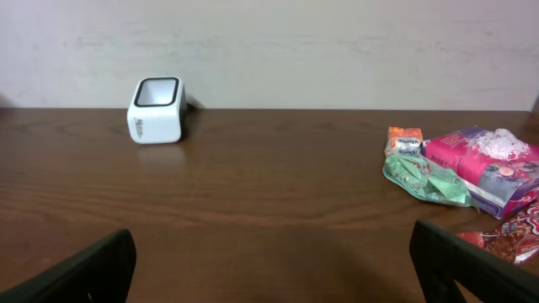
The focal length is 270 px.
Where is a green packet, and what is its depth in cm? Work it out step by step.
Pixel: (431, 182)
Opposite edges: (423, 199), (440, 167)
Size in the image = √((440 − 423)² + (199 − 167)²) = 36 px
Actual size ≈ 4.5 cm
Distance = focal length × actual size / size in the image = 270 × 4.5 / 36 = 33.8 cm
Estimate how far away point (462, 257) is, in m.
0.069
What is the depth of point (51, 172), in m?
0.418
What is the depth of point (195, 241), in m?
0.304
